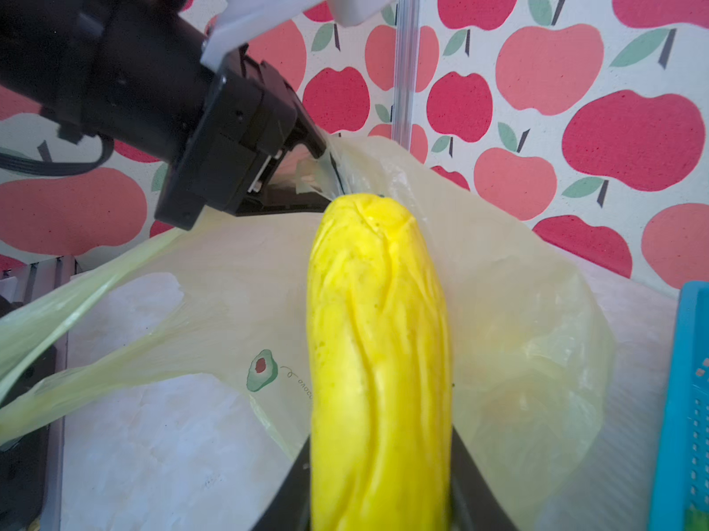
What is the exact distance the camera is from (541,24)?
0.479 m

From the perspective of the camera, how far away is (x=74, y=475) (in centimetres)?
28.1

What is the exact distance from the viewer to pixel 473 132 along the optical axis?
2.122 feet

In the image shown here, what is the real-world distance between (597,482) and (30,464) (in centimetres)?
48.2

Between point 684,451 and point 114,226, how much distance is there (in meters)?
0.752

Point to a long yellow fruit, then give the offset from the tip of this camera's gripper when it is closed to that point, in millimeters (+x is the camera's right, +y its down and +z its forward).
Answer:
(380, 345), offset (-2, -30, -29)

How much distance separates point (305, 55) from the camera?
0.598 metres

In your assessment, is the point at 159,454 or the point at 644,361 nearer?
the point at 159,454

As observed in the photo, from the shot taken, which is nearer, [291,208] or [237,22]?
[237,22]

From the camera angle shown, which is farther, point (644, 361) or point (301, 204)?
point (644, 361)

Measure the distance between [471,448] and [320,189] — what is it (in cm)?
16.2

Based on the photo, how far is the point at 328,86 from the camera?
2.142 feet

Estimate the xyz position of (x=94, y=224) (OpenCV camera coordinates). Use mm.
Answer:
(-437, -67, 546)

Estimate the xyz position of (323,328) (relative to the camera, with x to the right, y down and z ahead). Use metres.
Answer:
(-0.007, 0.014, 0.074)

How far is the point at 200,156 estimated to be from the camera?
0.416 ft

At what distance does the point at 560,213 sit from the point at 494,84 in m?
0.281

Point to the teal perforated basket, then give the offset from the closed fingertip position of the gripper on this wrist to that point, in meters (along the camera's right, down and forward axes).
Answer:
(689, 367), offset (0.250, 0.028, 0.112)

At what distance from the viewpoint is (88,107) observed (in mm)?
124

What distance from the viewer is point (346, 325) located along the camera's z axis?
0.071 meters
